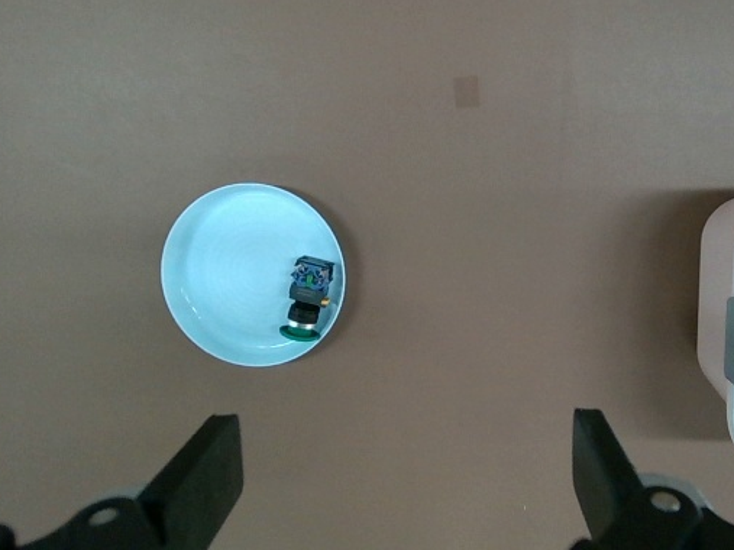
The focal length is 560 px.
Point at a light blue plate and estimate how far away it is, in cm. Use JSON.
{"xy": [233, 246], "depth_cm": 56.6}
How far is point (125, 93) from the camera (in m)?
0.55
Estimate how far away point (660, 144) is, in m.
0.54
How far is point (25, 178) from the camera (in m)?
0.57
